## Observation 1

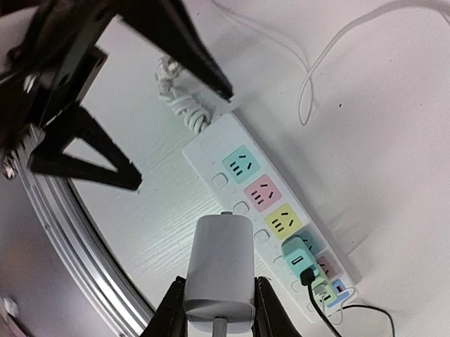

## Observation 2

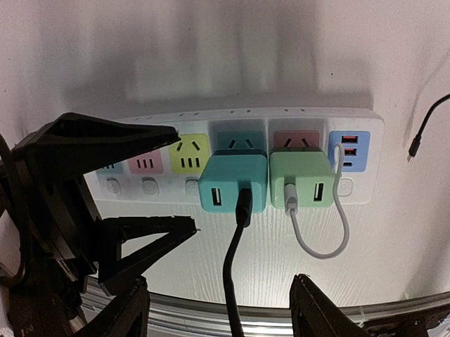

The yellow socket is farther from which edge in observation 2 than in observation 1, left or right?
right
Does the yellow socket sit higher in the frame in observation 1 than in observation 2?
no
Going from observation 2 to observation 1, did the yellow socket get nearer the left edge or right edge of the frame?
right edge
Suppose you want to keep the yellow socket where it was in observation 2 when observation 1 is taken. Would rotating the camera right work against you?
no
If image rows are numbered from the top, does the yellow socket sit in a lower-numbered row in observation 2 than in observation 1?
yes
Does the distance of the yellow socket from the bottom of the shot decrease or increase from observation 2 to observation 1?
decrease
